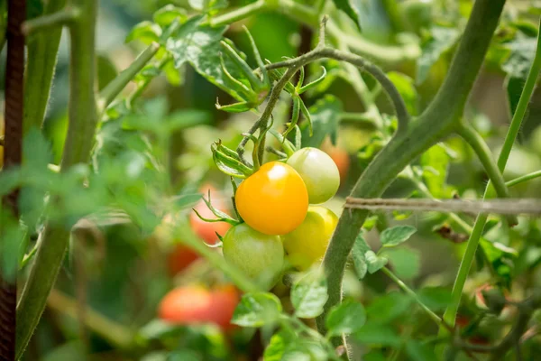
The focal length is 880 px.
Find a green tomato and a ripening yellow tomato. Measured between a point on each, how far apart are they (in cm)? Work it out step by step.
Green tomato: pixel (254, 254), depth ≈ 35.7 cm
Ripening yellow tomato: pixel (273, 199), depth ≈ 34.8 cm
Offset in the image plane ≈ 2.3 cm
Depth offset = 35.7 - 34.8 = 0.9 cm
Distance = sqrt(offset in the image plane^2 + depth offset^2) = sqrt(2.3^2 + 0.9^2) = 2.5 cm
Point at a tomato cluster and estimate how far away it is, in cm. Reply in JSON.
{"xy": [284, 217], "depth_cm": 35.2}
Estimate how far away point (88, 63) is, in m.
0.381
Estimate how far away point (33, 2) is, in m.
0.437
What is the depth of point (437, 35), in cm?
52.1
